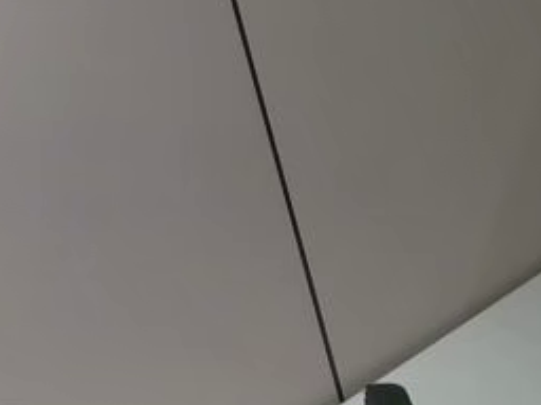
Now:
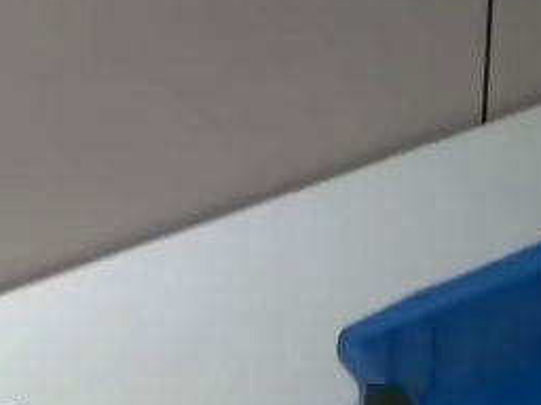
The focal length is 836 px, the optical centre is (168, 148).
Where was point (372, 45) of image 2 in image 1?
[201, 358]
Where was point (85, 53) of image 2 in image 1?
out of view
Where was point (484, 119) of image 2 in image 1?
[342, 397]
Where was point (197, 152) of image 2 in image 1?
out of view
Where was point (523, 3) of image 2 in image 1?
[344, 279]
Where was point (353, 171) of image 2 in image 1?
out of view
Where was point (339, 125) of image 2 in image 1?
out of view
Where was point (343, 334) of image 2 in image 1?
out of view
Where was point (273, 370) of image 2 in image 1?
out of view
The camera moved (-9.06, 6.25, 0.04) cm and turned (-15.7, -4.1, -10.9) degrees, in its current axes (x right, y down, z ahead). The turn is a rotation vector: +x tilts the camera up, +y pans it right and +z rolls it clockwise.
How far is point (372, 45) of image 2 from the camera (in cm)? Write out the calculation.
In image 1: (201, 358)
Lens distortion: small
Without the rotation = (201, 358) rotated by (15.7, 4.1, 10.9) degrees = (241, 134)
Disparity in x = 241 − 372 = -131 px
Pixels from centre = 241 − 168 = 73 px
Depth = (focal length × move right − pixels from centre × move ahead) ÷ disparity = (836 × (-9.06) − 73 × 0.04) ÷ (-131) = (-7574.16 − 2.92) ÷ (-131) = -7577.08 ÷ (-131) = 57.8 cm
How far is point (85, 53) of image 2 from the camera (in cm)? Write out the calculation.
In image 1: out of view, so can't triangulate
Depth by eye ≈ 50.6 cm
